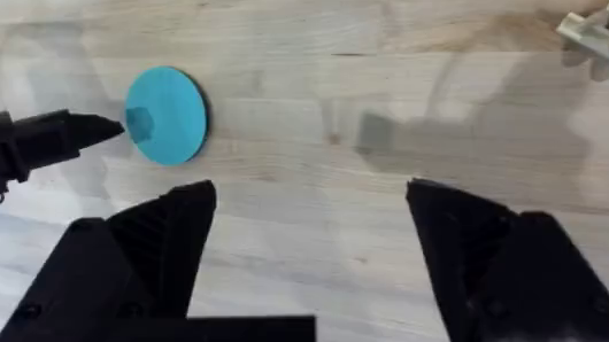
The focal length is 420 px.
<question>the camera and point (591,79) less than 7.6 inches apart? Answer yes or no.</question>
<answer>no</answer>
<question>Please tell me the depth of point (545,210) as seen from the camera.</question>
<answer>approx. 14.6 inches</answer>
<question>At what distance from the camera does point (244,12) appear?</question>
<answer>approx. 17.3 inches</answer>
